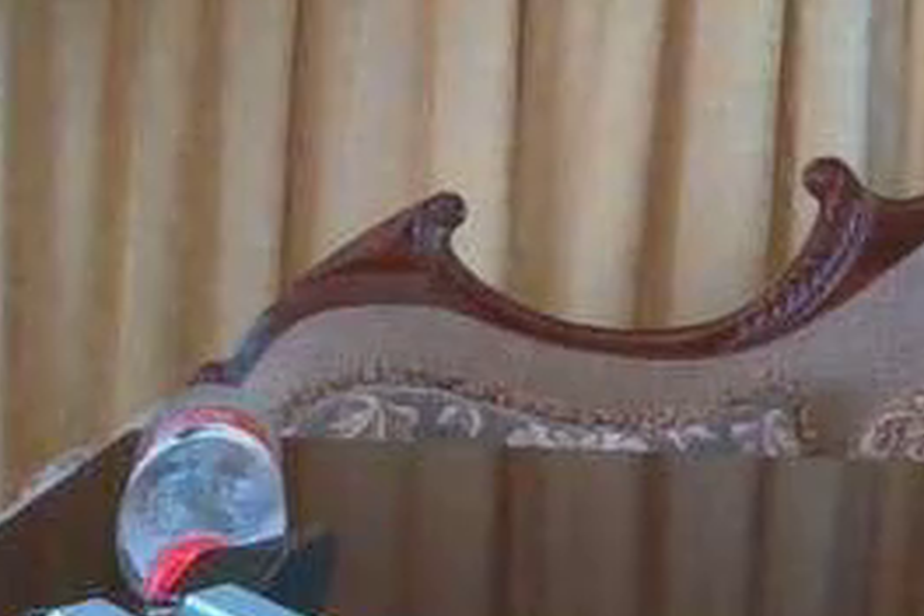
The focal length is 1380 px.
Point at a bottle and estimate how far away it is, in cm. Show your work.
Pixel: (208, 495)
Edges: (118, 532), (274, 438)
Size in pixels = sqrt((274 - 118)**2 + (532 - 438)**2) = 182 px
True size ~ 6.9 cm
Depth = focal length * true size / size in pixels = 1380 * 6.9 / 182 = 52.3 cm
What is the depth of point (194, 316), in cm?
250.2
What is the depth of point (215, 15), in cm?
245.1
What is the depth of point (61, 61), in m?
2.43
